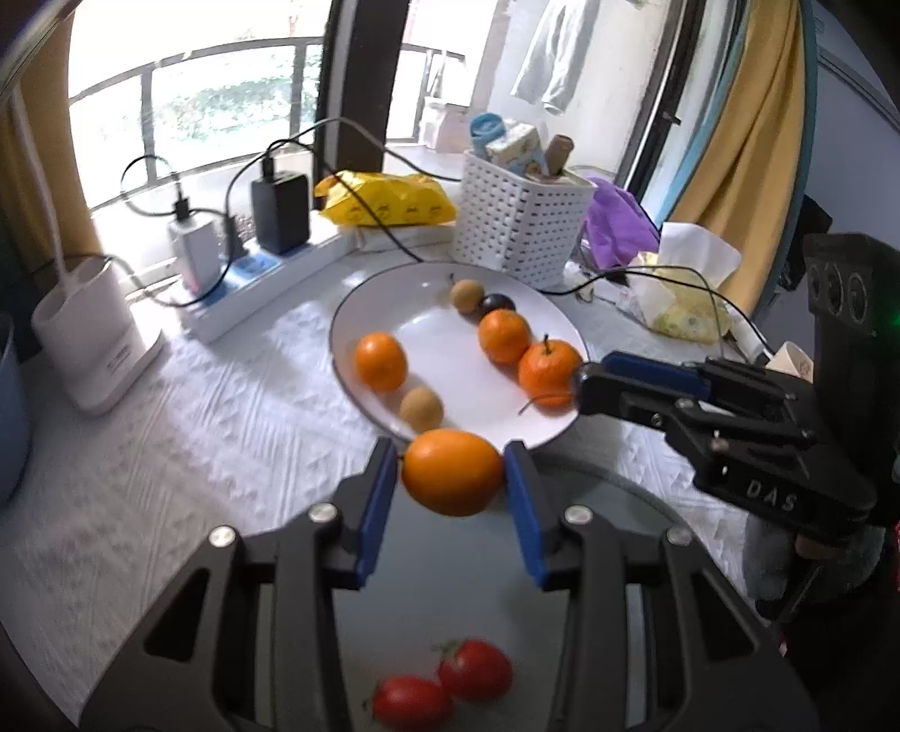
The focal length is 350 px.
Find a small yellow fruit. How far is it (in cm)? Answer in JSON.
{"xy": [420, 407], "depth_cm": 18.7}
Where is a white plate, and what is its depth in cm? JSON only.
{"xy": [404, 300], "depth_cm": 26.7}
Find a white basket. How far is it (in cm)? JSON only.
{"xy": [520, 227], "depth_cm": 26.1}
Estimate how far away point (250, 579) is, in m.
0.06
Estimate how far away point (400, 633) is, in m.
0.12
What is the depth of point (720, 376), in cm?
13.9
